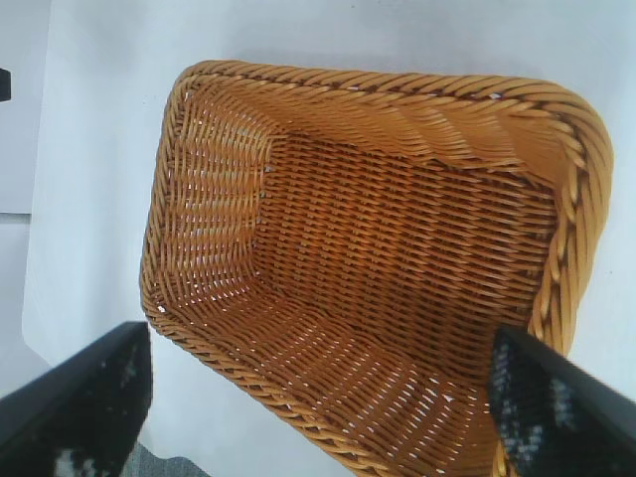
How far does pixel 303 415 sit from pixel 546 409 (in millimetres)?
185

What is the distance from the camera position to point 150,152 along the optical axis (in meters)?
0.521

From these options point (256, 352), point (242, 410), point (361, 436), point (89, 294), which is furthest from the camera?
point (89, 294)

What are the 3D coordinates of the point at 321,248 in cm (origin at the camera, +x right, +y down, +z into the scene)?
(0.5, 1.2, 37.0)

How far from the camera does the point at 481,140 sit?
245mm

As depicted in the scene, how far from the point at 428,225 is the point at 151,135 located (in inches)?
12.96

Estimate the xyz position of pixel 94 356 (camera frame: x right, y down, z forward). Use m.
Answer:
(-0.042, 0.024, 0.096)

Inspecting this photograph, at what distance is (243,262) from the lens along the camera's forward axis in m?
0.415

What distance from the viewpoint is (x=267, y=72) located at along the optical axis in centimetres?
29.1

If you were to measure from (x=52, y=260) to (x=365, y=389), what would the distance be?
1.786 ft

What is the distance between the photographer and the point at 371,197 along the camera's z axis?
1.125ft

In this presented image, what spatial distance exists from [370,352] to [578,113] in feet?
0.670

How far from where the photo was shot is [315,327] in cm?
35.6

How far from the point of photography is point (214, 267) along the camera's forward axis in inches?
15.81

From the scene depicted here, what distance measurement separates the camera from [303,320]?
1.194 ft

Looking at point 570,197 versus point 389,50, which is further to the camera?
point 389,50

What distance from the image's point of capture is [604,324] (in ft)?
0.834

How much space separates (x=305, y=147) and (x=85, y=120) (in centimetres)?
35.8

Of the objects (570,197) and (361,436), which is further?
(361,436)

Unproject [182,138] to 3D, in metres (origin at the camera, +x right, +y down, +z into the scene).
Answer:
(-0.094, -0.067, 0.355)

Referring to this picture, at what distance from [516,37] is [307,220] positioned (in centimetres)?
18.3

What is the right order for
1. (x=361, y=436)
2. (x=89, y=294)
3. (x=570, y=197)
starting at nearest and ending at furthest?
(x=570, y=197)
(x=361, y=436)
(x=89, y=294)

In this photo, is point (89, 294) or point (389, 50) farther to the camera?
point (89, 294)
